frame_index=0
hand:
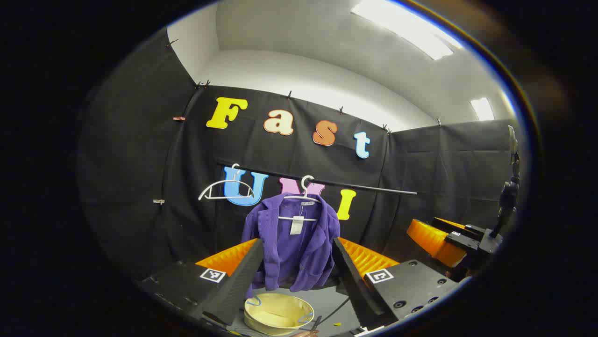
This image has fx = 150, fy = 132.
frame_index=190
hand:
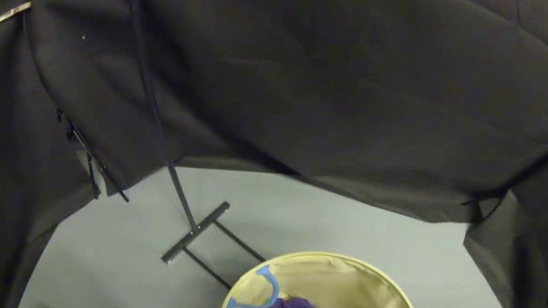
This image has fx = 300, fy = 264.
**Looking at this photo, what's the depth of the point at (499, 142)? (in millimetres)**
About 612 millimetres

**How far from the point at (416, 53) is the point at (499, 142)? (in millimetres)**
About 366 millimetres

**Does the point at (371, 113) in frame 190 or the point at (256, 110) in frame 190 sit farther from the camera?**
The point at (256, 110) in frame 190

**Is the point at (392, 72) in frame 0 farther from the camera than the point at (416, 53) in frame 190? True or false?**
True

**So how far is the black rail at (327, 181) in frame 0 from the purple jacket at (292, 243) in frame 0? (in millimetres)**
About 346 millimetres

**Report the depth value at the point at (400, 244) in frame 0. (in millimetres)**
About 774 millimetres

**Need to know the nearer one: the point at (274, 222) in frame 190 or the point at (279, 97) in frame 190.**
The point at (279, 97) in frame 190

